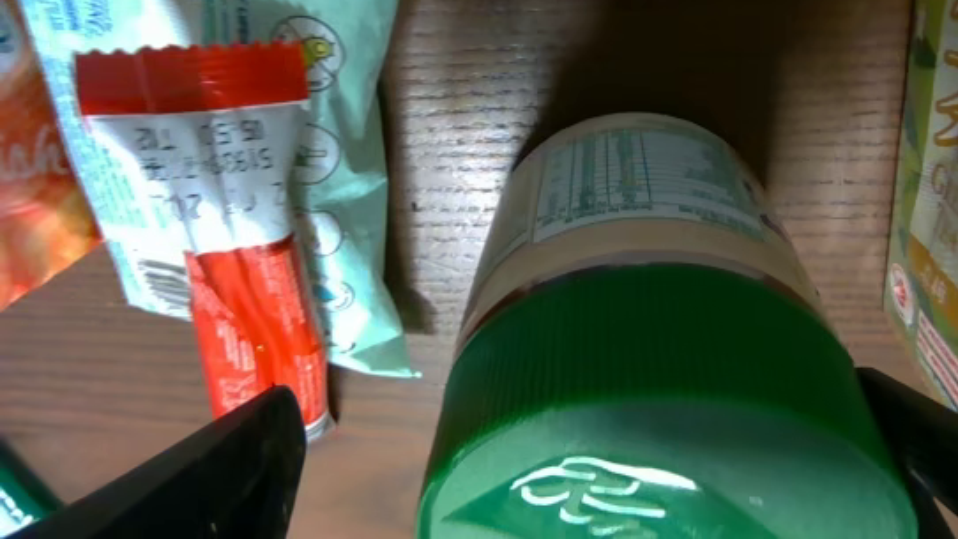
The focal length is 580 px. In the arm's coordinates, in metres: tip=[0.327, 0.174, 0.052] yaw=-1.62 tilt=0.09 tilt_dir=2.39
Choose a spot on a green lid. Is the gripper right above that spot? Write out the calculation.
Green lid: pixel (654, 416)
Where the gripper would land: (574, 237)
Error right in the picture ~ 0.012 m
Error up in the picture ~ 0.027 m (measured parallel to the ground, though from here the point appears below the landing spot)
Picture right, in the arm's axes = (cos(yaw), sin(yaw)) = (cos(-1.62), sin(-1.62)) = (-0.049, -0.999)
Picture up, in the arm's axes = (-sin(yaw), cos(yaw)) = (0.999, -0.049)
Move = error right * picture right + error up * picture up = 0.012 * (-0.049, -0.999) + 0.027 * (0.999, -0.049) = (0.026, -0.013) m
New position = tip + move = (0.327, 0.174) + (0.026, -0.013) = (0.353, 0.161) m
Length of the move = sqrt(0.026**2 + (-0.013)**2) = 0.029 m
Lined up (within 0.02 m)? 0.029 >= 0.02, so no
